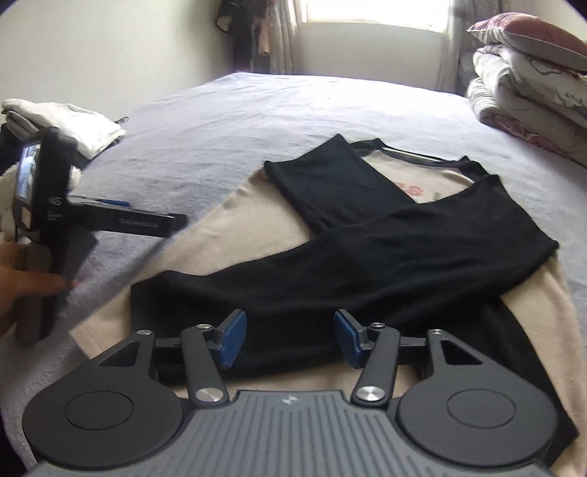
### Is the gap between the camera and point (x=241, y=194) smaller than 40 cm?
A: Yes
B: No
A

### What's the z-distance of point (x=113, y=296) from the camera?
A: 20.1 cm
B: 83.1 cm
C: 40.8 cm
A

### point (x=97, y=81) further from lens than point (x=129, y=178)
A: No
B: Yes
B

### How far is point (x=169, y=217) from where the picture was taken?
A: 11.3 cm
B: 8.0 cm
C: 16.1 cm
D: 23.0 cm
D

